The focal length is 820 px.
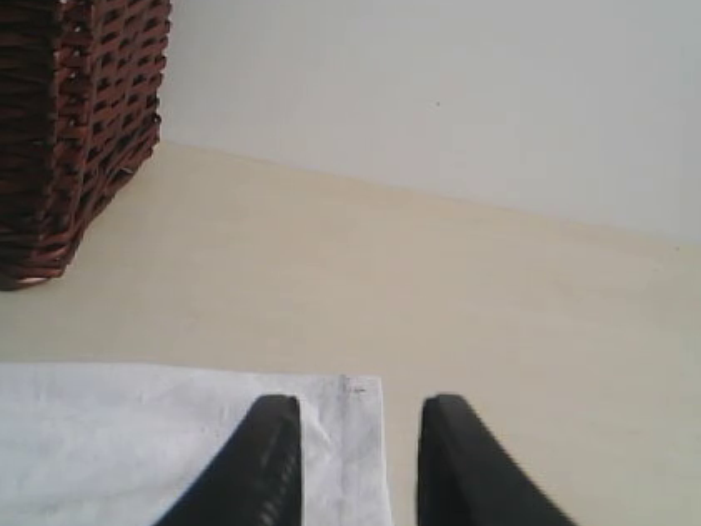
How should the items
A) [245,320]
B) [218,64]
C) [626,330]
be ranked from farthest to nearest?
[218,64] → [626,330] → [245,320]

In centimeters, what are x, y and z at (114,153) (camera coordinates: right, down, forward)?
(-15.4, -7.1, 53.4)

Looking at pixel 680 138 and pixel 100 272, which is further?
pixel 680 138

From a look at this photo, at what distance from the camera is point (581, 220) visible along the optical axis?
0.707 metres

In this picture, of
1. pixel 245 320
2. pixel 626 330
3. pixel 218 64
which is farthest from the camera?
pixel 218 64

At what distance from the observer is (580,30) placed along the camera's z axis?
61.9cm

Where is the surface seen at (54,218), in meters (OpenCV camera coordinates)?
(-0.164, -0.025, 0.458)

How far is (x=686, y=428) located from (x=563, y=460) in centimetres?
9.5

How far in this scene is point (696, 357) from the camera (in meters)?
0.545

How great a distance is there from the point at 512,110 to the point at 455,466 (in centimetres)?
59.3

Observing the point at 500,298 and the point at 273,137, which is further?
the point at 273,137

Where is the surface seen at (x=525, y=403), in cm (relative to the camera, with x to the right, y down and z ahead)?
(9.7, 7.8, 46.1)

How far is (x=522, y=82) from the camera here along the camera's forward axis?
25.33 inches

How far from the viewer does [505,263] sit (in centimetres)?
60.9

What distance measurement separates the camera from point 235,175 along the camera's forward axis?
65.0 centimetres

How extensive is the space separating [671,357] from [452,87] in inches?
10.32

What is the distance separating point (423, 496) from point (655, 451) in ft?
1.229

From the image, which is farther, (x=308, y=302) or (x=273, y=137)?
(x=273, y=137)

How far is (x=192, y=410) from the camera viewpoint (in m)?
0.398

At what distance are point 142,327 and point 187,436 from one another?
95 millimetres

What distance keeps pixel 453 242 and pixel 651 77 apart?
0.666 feet

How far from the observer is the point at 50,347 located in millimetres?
422

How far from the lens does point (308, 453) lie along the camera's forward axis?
1.275 feet
